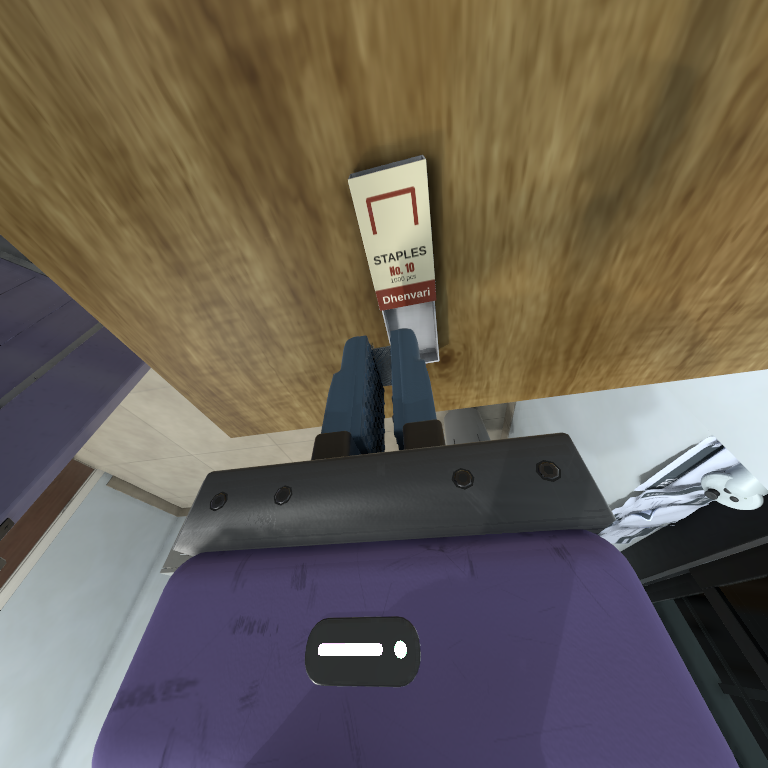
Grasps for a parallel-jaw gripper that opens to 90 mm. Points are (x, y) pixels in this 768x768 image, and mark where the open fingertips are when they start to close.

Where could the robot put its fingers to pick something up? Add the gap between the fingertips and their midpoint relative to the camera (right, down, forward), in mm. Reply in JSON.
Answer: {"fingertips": [[345, 253], [454, 228]], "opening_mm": 54, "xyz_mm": [7, -70, 132]}

